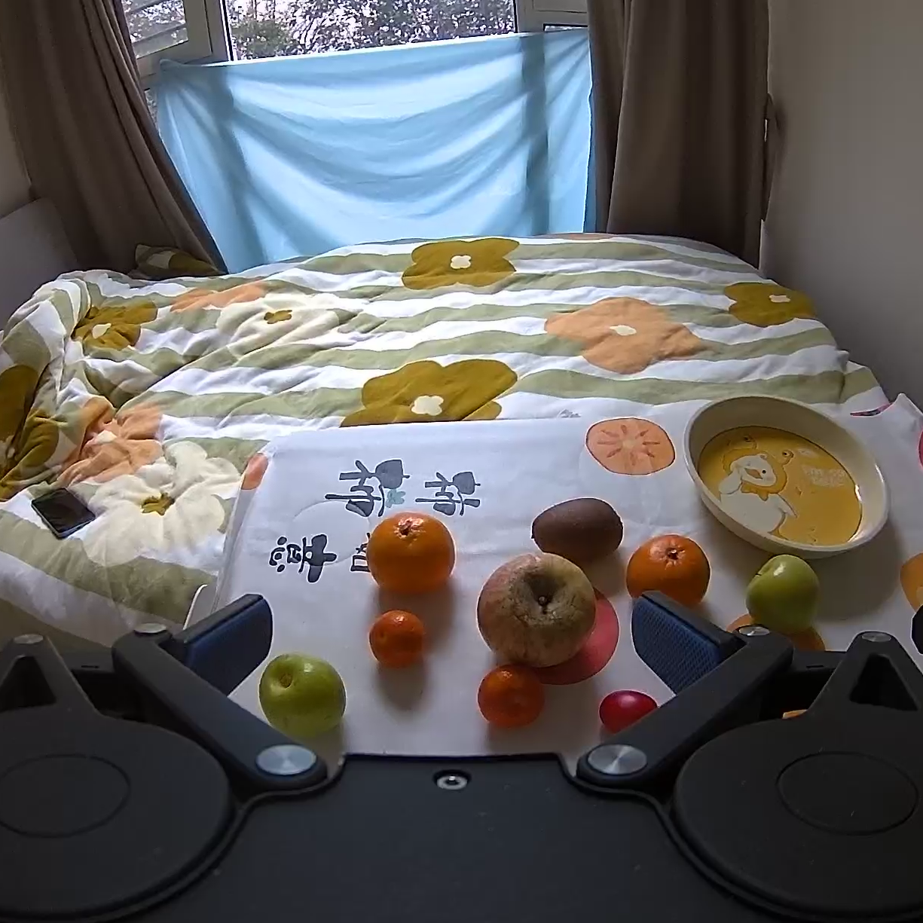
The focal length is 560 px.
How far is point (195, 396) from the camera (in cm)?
99.6
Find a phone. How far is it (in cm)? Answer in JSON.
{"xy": [62, 511], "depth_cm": 76.5}
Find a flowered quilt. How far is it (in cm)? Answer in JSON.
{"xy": [462, 341], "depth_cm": 102.1}
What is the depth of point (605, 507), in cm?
40.6
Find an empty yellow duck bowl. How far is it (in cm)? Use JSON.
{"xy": [872, 469], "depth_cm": 40.6}
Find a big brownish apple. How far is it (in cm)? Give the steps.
Pixel: (535, 609)
Edge pixels: (477, 610), (596, 610)
Apparent size = 596 − 477 = 119 px
Actual size ≈ 7.2 cm
Distance = focal length × actual size ÷ apparent size = 560 × 7.2 ÷ 119 = 33.9 cm
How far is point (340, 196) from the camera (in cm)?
156.1
